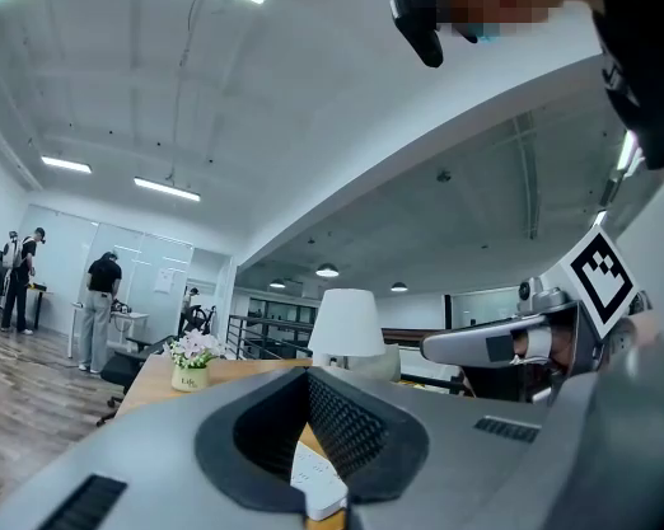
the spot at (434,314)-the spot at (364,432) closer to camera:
spot at (364,432)
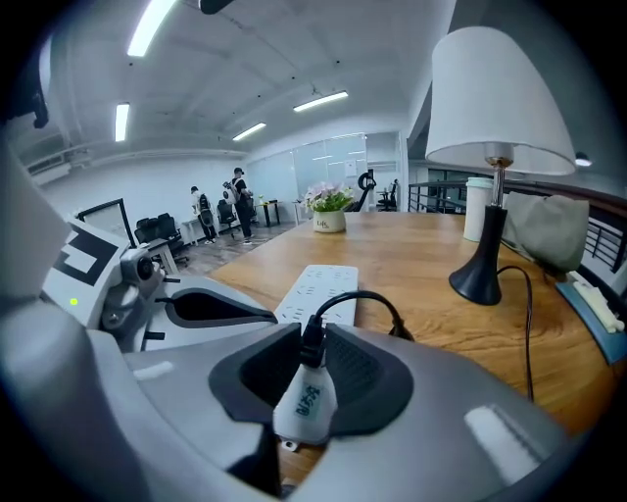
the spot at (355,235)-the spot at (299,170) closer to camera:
spot at (355,235)
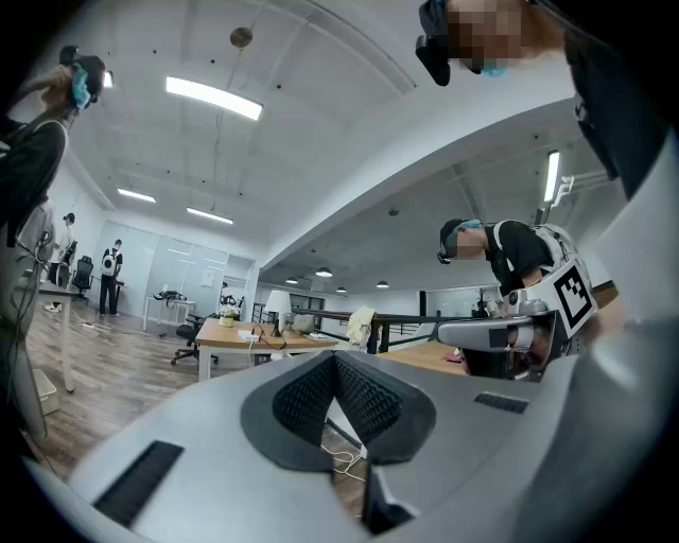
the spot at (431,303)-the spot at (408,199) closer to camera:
spot at (408,199)
